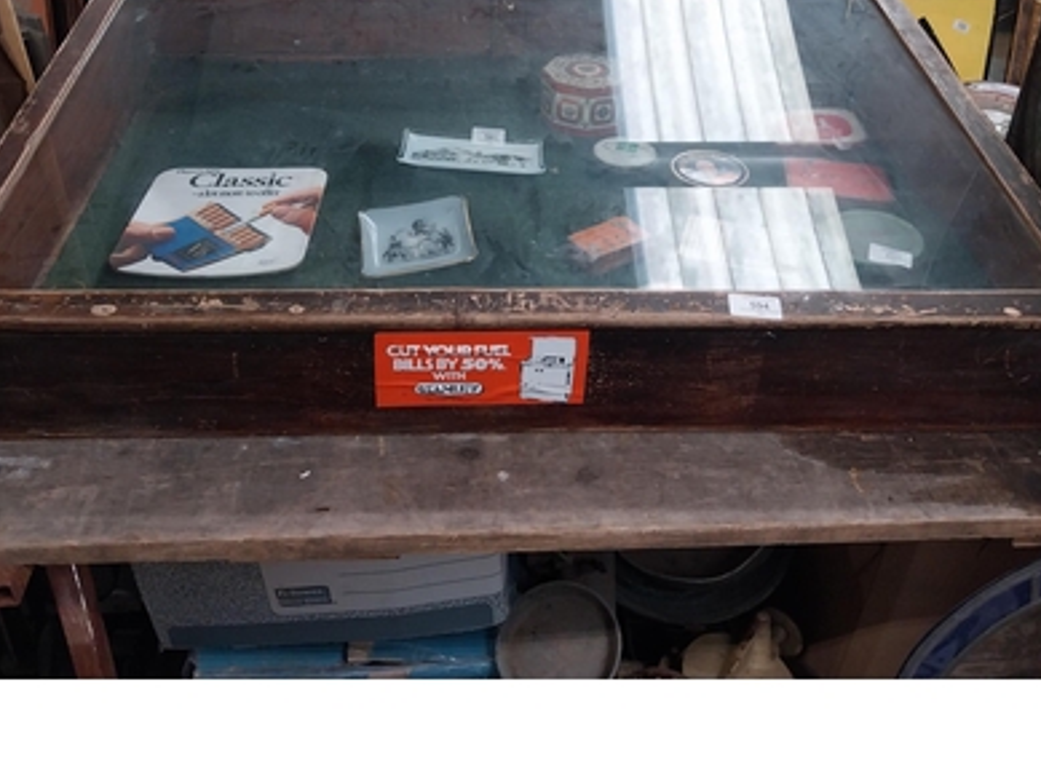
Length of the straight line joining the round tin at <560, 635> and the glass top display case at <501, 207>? They're about 44 cm apart.
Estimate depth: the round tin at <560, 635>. 169 cm or so.
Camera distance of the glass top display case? 163 cm, roughly.
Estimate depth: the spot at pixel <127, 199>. The camera is 163 cm from the spot at pixel <127, 199>.
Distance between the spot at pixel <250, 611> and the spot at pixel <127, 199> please They're about 42 cm apart.
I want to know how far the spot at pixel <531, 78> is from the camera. Somewhere near 183 cm.
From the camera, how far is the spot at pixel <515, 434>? Around 147 cm.
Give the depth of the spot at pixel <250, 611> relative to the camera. Around 164 cm.
